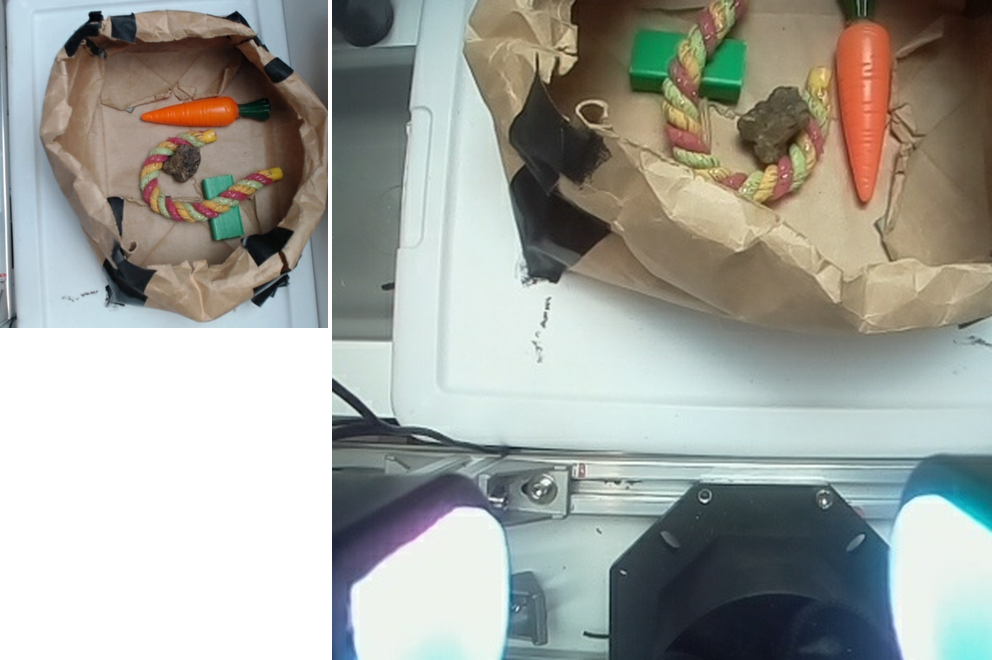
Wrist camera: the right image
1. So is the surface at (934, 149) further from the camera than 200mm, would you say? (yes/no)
Yes
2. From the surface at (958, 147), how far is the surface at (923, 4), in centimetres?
9.5cm
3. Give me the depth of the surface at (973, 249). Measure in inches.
11.5in
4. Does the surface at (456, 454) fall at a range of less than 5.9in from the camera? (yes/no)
No
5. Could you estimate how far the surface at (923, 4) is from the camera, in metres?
0.305m
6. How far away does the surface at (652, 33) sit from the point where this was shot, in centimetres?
31.6cm
